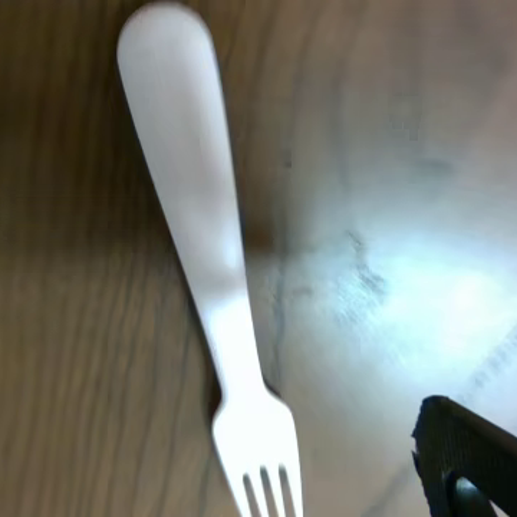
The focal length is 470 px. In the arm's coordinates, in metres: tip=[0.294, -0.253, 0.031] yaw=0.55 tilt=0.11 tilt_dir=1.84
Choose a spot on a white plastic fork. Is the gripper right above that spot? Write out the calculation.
White plastic fork: pixel (165, 52)
Where the gripper would land: (191, 330)
Error right in the image ≈ -0.005 m
Error up in the image ≈ 0.074 m
Image right, in the arm's axes = (cos(yaw), sin(yaw)) = (cos(0.55), sin(0.55)) = (0.853, 0.523)
Image up, in the arm's axes = (-sin(yaw), cos(yaw)) = (-0.523, 0.853)
Move = error right × image right + error up × image up = -0.005 × (0.853, 0.523) + 0.074 × (-0.523, 0.853) = (-0.043, 0.061) m
Target = tip + move = (0.294, -0.253) + (-0.043, 0.061) = (0.251, -0.192) m
Distance to move = √((-0.043)² + 0.061²) = 0.075 m
Lined up (within 0.02 m)? 0.075 ≥ 0.02, so no
